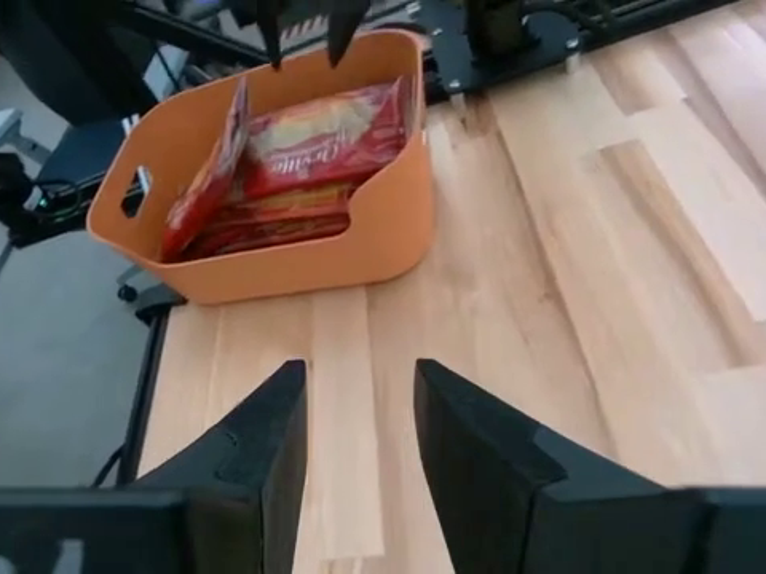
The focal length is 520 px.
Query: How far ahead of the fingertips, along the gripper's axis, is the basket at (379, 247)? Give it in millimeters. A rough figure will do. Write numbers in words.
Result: two hundred sixty-five millimetres
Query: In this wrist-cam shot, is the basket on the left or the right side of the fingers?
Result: right
